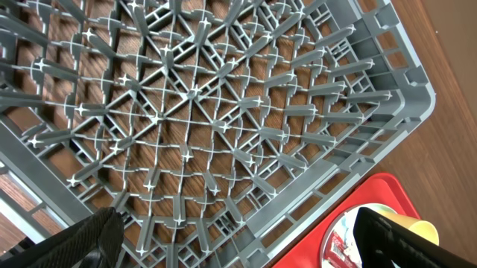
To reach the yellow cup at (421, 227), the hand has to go right.
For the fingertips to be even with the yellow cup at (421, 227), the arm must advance 0.197 m.
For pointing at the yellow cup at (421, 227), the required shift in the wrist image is down.
